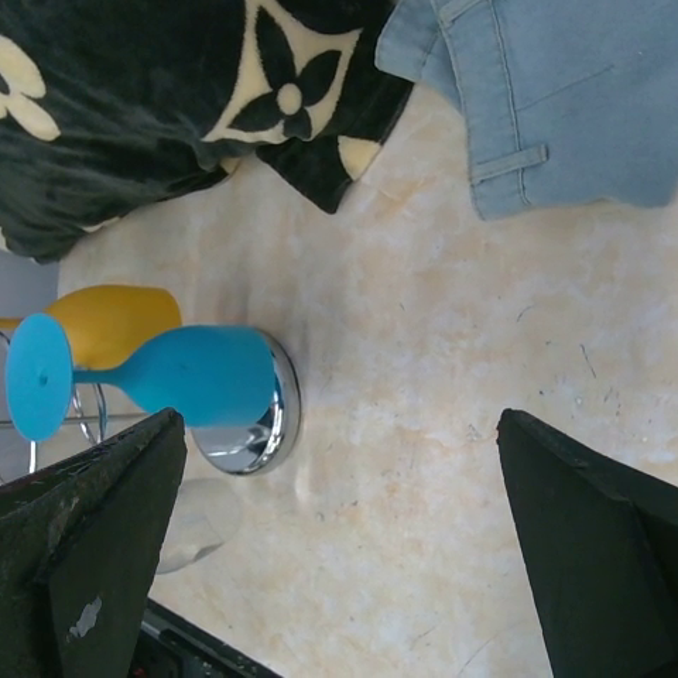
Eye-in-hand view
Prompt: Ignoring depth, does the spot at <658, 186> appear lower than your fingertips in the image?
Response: No.

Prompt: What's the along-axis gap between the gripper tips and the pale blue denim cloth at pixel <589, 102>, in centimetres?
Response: Around 26.4cm to go.

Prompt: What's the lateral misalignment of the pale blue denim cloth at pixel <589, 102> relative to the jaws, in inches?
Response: 6.0in to the right, roughly.

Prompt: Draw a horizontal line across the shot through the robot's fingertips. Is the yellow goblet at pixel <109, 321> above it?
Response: Yes.

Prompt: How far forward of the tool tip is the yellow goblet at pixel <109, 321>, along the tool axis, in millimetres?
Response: I'd say 227mm.

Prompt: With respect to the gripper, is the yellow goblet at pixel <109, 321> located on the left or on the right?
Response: Left, I think.

